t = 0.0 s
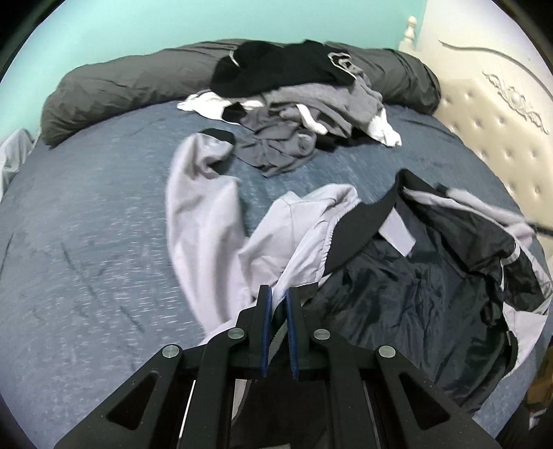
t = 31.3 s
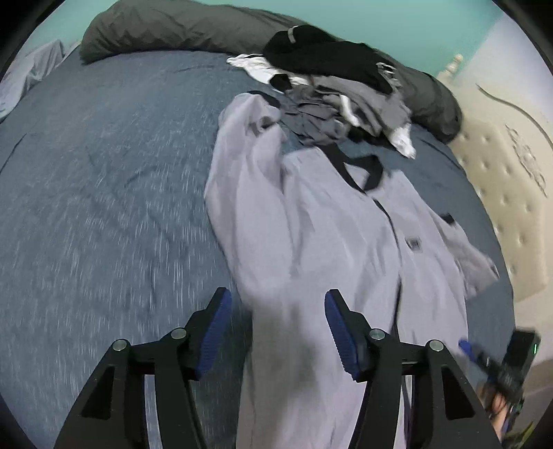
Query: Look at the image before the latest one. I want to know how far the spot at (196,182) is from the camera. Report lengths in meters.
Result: 0.289 m.
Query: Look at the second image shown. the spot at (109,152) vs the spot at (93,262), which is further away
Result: The spot at (109,152).
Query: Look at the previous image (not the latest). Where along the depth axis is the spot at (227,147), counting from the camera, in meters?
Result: 0.327 m.
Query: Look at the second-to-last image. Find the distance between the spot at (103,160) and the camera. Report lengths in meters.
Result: 0.335 m.
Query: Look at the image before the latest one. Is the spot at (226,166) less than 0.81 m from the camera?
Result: Yep.
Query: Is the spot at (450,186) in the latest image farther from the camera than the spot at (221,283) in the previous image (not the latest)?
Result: Yep.
